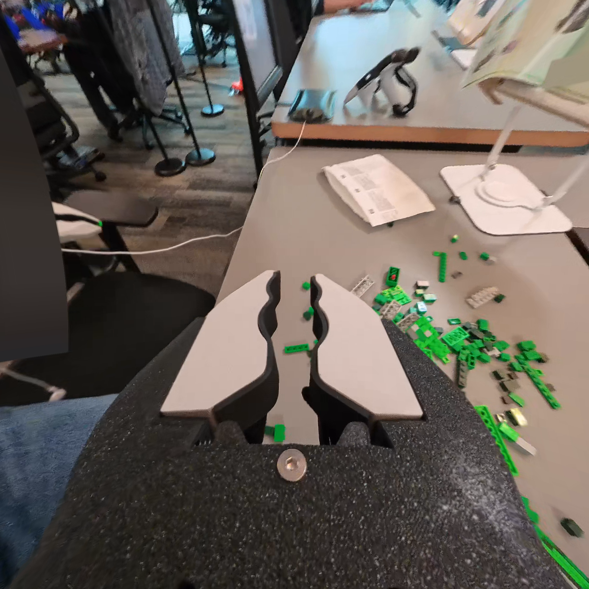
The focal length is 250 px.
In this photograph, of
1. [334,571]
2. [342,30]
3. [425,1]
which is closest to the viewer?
[334,571]

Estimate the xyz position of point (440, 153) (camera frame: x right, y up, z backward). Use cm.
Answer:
(35.7, 34.7, -60.7)

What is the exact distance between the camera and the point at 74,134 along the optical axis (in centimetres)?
149.8

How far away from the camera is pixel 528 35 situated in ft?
1.139

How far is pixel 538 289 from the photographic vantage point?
0.373 meters

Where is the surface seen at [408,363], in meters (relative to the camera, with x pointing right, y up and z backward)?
(0.035, -0.021, -0.076)

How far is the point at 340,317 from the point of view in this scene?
0.310 feet

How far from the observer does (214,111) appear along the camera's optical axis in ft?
8.371

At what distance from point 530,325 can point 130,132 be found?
3209 millimetres

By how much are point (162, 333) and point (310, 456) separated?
2.185 ft

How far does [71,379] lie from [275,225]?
57.3cm

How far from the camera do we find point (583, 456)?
10.04 inches

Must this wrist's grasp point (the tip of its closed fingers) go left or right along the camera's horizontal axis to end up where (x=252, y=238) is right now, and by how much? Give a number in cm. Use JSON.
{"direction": "left", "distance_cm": 7.8}

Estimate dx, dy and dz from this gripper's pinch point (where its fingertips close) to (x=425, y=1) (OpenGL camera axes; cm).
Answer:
(84.2, 186.6, -144.0)

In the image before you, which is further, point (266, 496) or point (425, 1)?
point (425, 1)

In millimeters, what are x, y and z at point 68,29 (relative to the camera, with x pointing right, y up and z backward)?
(-1527, 1790, -1668)

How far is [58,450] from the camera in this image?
265mm

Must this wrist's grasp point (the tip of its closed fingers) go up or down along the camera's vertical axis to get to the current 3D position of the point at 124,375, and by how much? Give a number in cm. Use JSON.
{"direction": "down", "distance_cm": 19.5}

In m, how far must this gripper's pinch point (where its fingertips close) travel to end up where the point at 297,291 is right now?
0.242

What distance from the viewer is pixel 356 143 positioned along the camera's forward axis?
64.8cm

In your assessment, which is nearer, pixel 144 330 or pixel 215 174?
pixel 144 330

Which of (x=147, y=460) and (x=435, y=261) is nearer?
(x=147, y=460)

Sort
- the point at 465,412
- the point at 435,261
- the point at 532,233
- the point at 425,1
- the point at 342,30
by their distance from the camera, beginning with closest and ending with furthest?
the point at 465,412, the point at 435,261, the point at 532,233, the point at 342,30, the point at 425,1

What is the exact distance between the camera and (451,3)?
3.096 m

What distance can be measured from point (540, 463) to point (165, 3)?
310.1 centimetres

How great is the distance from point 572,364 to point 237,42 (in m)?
0.723

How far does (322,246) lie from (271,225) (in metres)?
0.113
